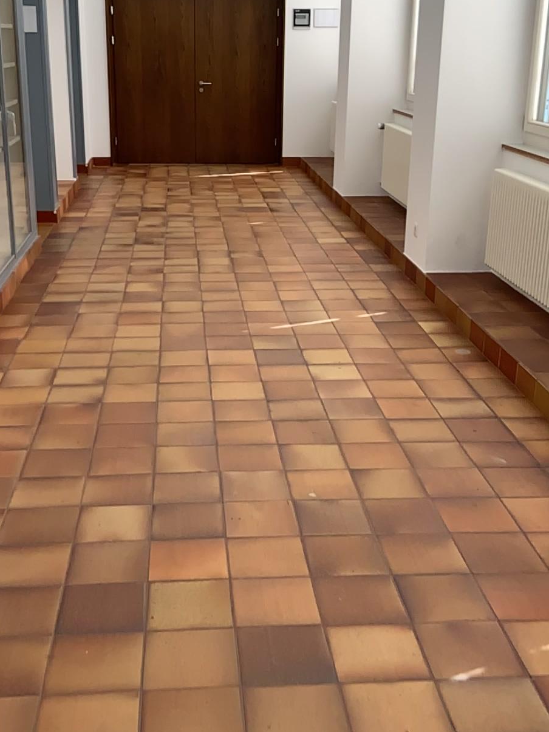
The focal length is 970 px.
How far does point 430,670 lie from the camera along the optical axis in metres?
2.56

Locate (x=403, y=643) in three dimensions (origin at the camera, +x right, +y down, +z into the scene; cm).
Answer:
(35, 75, 267)

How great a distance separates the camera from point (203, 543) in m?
3.15

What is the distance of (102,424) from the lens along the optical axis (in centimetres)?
405

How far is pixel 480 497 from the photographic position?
11.5ft

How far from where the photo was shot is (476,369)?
188 inches

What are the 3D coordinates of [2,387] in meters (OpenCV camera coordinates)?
(-1.23, 0.10, 4.38)

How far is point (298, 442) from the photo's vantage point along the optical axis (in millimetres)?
3927

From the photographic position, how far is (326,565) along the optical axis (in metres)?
3.04

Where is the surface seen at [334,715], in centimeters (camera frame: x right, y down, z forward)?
(15, 85, 238)

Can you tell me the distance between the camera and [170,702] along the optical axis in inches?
94.9

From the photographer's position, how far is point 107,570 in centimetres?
298
